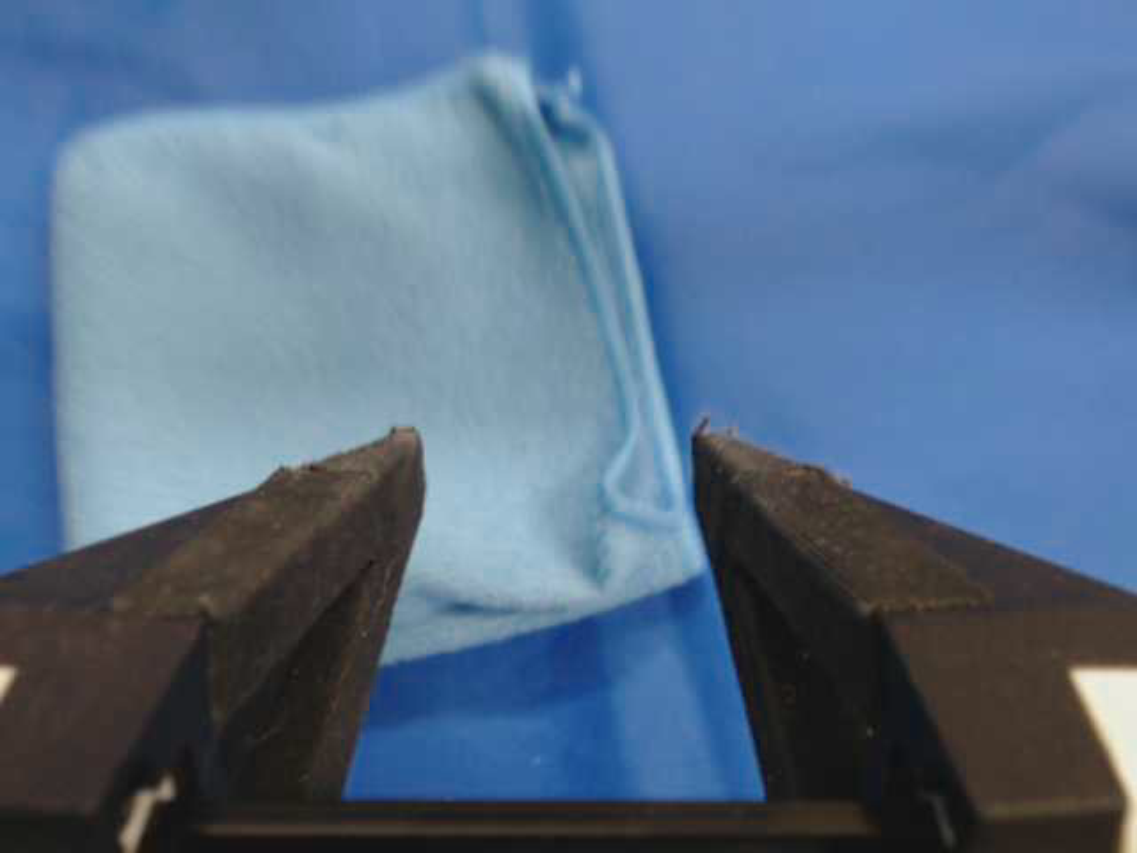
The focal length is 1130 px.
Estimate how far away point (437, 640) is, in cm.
25.5
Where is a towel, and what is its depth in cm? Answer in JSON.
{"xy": [290, 283], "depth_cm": 28.7}
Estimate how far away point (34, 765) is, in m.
0.08
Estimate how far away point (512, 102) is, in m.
0.30
